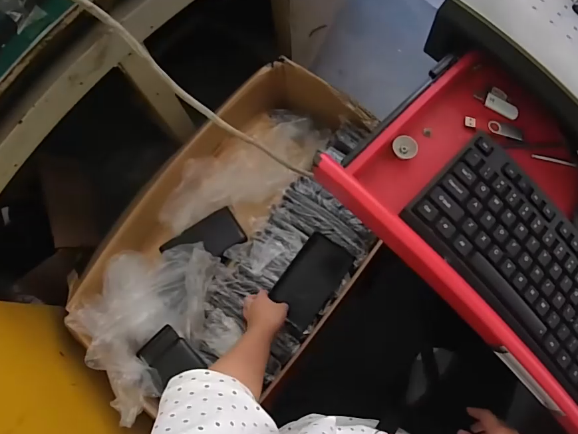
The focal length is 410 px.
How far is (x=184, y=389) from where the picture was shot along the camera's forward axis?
0.940 ft

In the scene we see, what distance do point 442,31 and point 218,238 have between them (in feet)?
1.814

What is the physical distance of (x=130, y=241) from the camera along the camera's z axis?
29.25 inches

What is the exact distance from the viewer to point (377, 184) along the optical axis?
0.406 meters

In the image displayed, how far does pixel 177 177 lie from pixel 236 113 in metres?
0.179

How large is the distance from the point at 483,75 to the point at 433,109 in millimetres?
87

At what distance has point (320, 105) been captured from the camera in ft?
2.603

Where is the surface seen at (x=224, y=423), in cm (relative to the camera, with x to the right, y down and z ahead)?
(-4.6, 13.8, 25.0)

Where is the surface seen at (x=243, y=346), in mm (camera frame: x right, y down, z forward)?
(-54, 151, 461)

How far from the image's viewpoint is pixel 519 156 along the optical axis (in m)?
0.406

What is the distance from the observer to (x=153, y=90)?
2.314 feet

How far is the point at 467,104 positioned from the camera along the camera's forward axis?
1.389ft

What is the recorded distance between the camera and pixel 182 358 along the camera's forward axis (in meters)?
0.668

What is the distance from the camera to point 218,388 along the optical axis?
0.953 feet

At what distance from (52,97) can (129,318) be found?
15.79 inches

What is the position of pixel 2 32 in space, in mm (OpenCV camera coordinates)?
(-381, -270, 410)

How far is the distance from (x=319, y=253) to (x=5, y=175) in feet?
1.817
